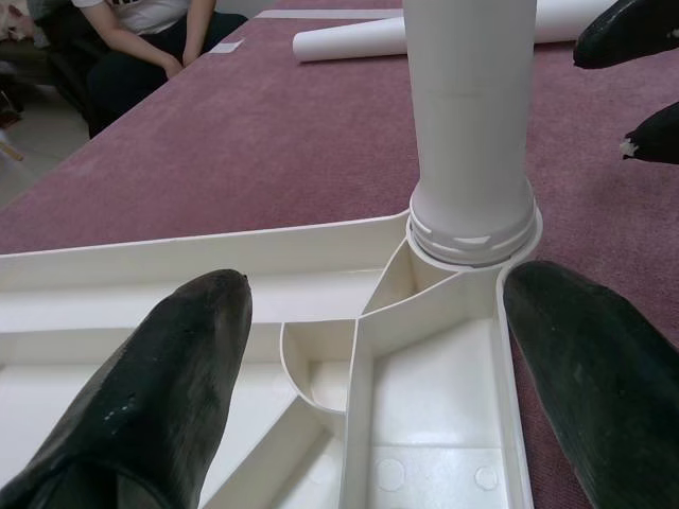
true distance the spot at (241,333) to the spot at (390,119):
304 mm
the spot at (154,129)–the spot at (514,299) distance:
460 mm
the spot at (57,309) distance to camera:
282 mm
d(the spot at (244,458), the spot at (532,38)):
166 mm
the spot at (514,299) distance to camera:
97 mm
